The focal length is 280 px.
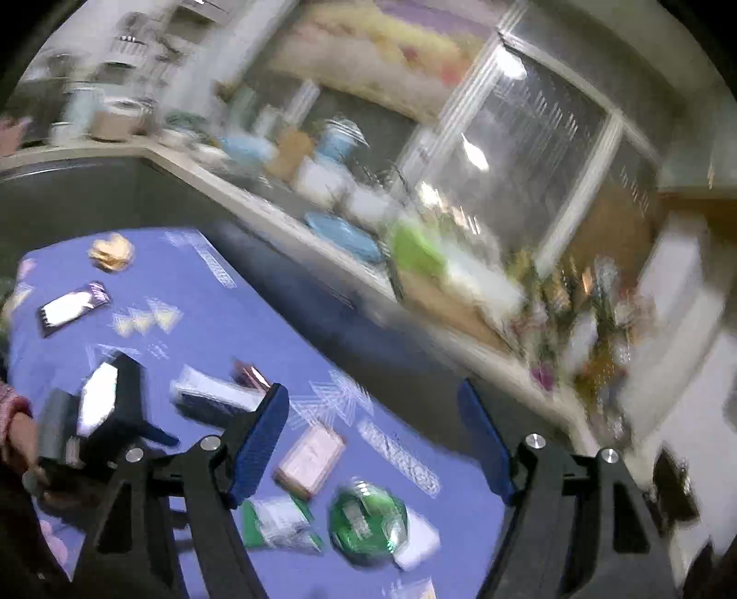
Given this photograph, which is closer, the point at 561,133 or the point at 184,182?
the point at 184,182

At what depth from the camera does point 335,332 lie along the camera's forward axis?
779 millimetres

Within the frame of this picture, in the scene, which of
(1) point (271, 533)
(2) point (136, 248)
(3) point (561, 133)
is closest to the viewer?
(1) point (271, 533)

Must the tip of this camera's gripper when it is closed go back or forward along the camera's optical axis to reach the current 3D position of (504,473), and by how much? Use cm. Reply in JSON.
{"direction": "back", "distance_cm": 6.4}

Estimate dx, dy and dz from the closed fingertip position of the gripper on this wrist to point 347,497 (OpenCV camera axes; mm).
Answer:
(-30, 181, 160)

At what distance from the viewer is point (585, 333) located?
87.4 cm

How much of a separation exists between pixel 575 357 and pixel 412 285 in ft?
2.420

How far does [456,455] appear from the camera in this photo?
0.470 metres

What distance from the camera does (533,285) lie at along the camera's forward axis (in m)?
1.088

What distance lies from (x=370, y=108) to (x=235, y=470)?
4.800 feet

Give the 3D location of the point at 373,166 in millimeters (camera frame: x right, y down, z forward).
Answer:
(8, -676, 1154)

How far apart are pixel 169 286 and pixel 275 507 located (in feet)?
1.503

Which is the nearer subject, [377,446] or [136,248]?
[377,446]

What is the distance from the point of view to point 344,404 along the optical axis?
46.3 cm

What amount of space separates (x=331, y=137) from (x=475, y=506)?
1.393 m

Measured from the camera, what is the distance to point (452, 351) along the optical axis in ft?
2.332

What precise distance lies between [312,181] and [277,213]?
1.603ft

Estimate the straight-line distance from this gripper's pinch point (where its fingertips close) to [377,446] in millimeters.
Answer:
335

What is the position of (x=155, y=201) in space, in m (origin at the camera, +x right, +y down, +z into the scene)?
(-0.874, -0.466, 0.829)

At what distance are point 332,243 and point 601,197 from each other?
4.201 feet

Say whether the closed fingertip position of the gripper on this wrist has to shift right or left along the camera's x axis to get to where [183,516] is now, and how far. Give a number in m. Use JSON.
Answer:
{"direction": "left", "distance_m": 0.144}

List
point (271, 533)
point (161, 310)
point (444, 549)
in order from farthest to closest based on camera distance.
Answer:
point (161, 310) > point (444, 549) > point (271, 533)

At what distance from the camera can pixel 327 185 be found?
1154 mm

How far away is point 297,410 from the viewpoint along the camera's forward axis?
40.4 centimetres

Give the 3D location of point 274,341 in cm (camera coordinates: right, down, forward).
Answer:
(-18.4, 4.9, 51.5)

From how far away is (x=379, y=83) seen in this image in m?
1.030

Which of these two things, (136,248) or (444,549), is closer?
(444,549)
